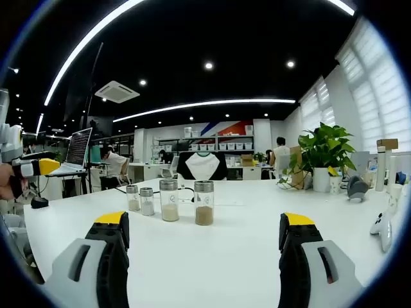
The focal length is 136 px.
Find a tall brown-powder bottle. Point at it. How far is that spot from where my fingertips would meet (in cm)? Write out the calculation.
Where the fingertips would meet: at (216, 208), depth ~ 12.8 cm
Tall brown-powder bottle: at (204, 202), depth ~ 34.0 cm
Forward = object depth - fingertip depth = 34.0 - 12.8 = 21.2 cm
Right of the fingertips ~ -1.2 cm
Down from the fingertips ~ 7.5 cm
Distance = sqrt(forward**2 + right**2 + down**2) = sqrt(21.2**2 + (-1.2)**2 + 7.5**2) = 22.5 cm
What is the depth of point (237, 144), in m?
4.912
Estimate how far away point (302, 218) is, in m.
0.080
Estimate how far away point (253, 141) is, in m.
4.823
